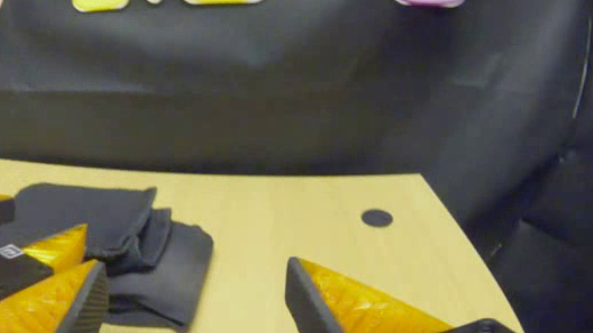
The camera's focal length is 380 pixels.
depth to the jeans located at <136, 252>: 15.0 inches
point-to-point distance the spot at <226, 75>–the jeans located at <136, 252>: 14.4 inches
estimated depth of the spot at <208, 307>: 16.1 inches
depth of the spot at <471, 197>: 30.2 inches
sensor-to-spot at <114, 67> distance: 22.3 inches
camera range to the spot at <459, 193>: 30.2 inches
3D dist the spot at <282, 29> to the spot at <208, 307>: 18.9 inches
